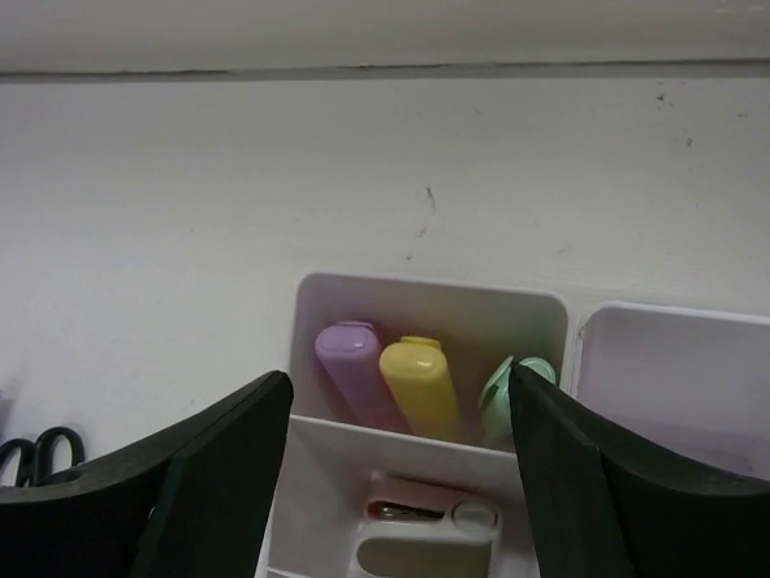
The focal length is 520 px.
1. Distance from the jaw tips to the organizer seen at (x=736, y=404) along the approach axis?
Around 11 millimeters forward.
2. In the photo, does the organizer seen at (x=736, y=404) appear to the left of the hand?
No
